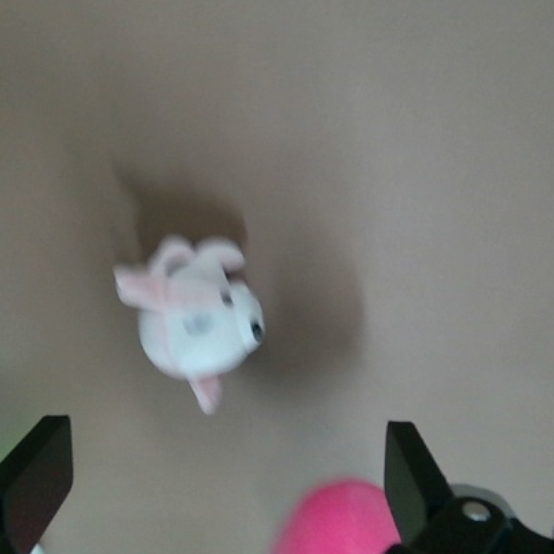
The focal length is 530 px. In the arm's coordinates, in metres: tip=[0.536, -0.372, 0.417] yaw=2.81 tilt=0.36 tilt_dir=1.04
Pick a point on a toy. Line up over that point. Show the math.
Toy: at (201, 322)
Going straight down, the gripper lands at: (280, 139)
Error right in the image ≈ -0.070 m
Error up in the image ≈ -0.146 m
Image right, in the arm's axes = (cos(yaw), sin(yaw)) = (cos(2.81), sin(2.81)) = (-0.946, 0.326)
Image up, in the arm's axes = (-sin(yaw), cos(yaw)) = (-0.326, -0.946)
Move = error right × image right + error up × image up = -0.070 × (-0.946, 0.326) + (-0.146) × (-0.326, -0.946) = (0.114, 0.115) m
Target = tip + move = (0.536, -0.372) + (0.114, 0.115) = (0.650, -0.257) m
Distance to move = √(0.114² + 0.115²) = 0.162 m
Already lined up (within 0.02 m)? 0.162 ≥ 0.02, so no
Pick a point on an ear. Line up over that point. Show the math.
Ear: at (208, 389)
Going straight down, the gripper lands at: (280, 139)
Error right in the image ≈ -0.076 m
Error up in the image ≈ -0.255 m
Image right, in the arm's axes = (cos(yaw), sin(yaw)) = (cos(2.81), sin(2.81)) = (-0.946, 0.326)
Image up, in the arm's axes = (-sin(yaw), cos(yaw)) = (-0.326, -0.946)
Move = error right × image right + error up × image up = -0.076 × (-0.946, 0.326) + (-0.255) × (-0.326, -0.946) = (0.155, 0.216) m
Target = tip + move = (0.536, -0.372) + (0.155, 0.216) = (0.691, -0.156) m
Distance to move = √(0.155² + 0.216²) = 0.266 m
Already lined up (within 0.02 m)? 0.266 ≥ 0.02, so no
